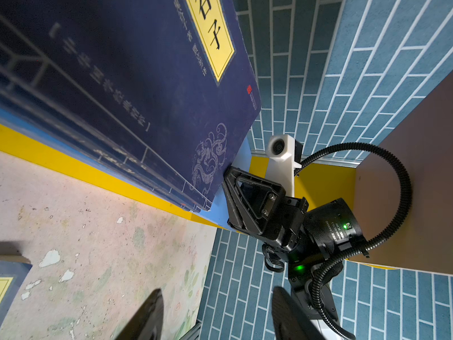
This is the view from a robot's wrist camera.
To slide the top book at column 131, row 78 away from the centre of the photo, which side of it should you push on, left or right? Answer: Right
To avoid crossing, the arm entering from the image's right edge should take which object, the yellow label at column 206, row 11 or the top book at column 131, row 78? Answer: The yellow label
